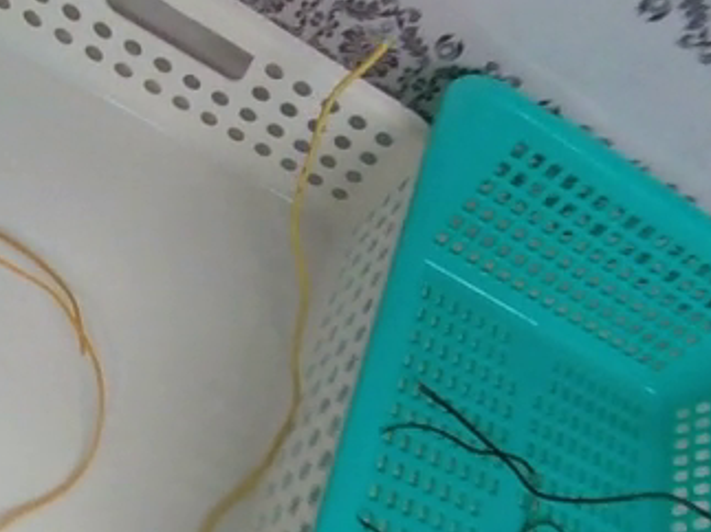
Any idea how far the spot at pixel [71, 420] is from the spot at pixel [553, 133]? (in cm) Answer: 25.7
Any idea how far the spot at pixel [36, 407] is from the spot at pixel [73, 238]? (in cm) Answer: 8.1
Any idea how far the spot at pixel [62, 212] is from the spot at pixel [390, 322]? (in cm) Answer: 16.8
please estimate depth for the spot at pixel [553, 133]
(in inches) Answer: 16.7
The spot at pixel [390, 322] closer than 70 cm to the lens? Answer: yes
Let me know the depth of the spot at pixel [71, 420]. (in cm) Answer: 35.1
